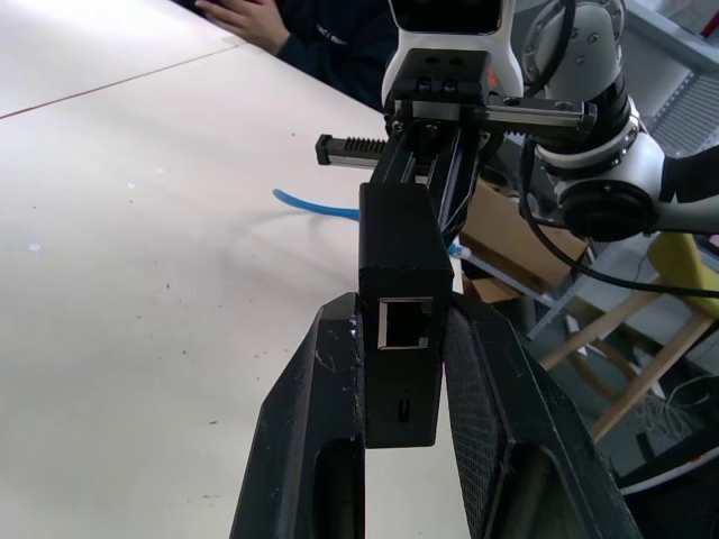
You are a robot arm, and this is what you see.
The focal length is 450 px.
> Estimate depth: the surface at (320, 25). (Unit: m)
Around 0.789 meters.
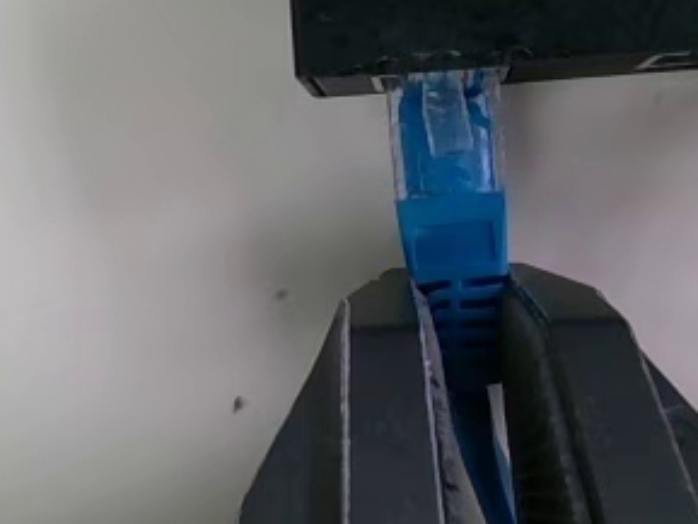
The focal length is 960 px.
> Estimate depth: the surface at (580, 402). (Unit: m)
Around 0.070 meters.
